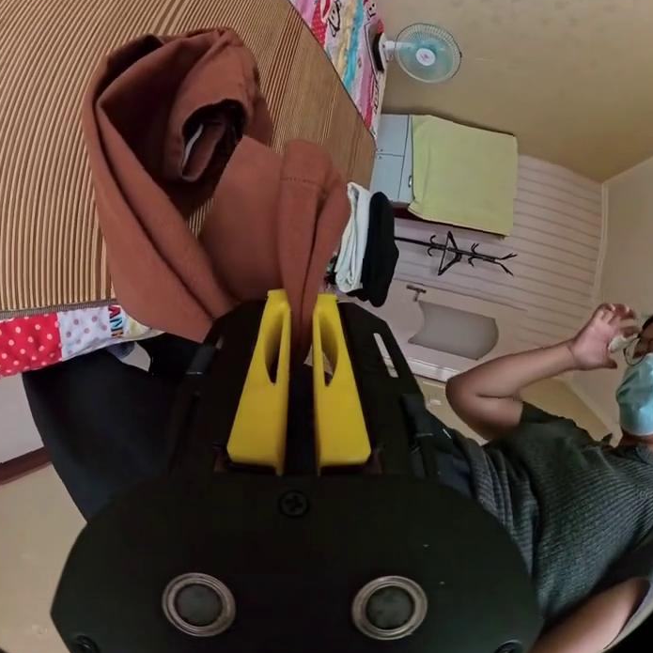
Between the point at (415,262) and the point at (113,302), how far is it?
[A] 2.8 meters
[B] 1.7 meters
[A] 2.8 meters
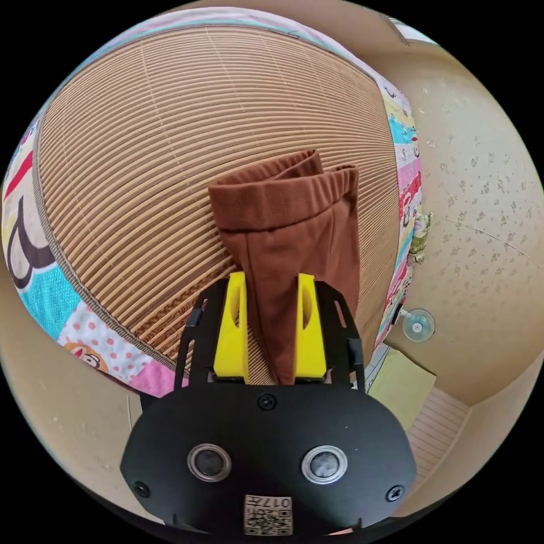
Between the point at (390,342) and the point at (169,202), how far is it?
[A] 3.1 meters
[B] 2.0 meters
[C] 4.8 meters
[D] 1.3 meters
[A] 3.1 meters
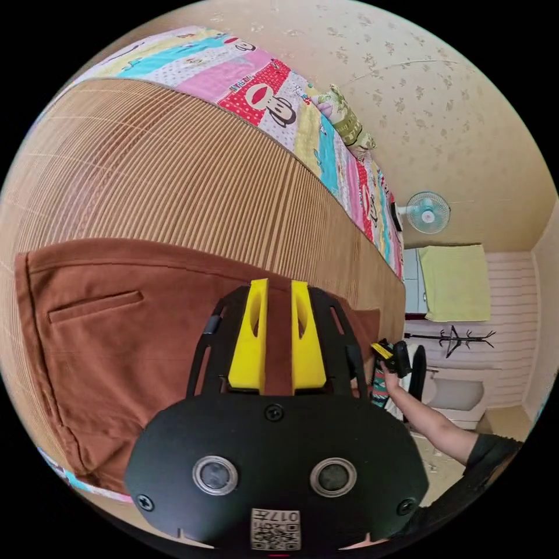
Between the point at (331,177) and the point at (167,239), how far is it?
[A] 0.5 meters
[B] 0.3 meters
[A] 0.5 meters
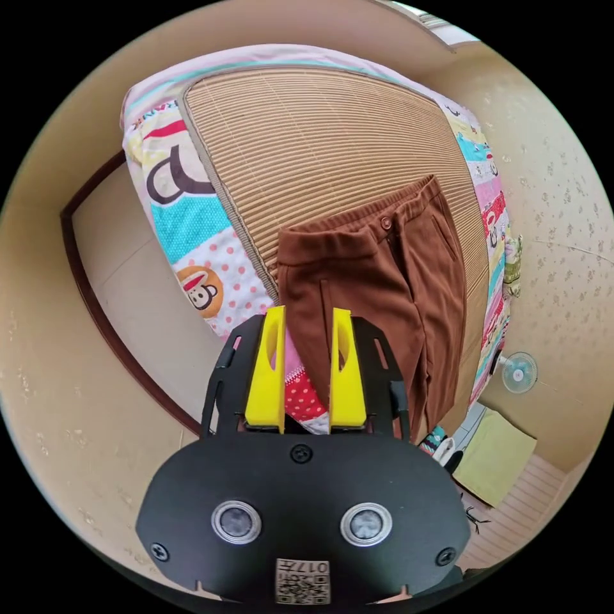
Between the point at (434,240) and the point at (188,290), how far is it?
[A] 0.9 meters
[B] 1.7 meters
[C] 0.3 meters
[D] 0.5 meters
[D] 0.5 meters
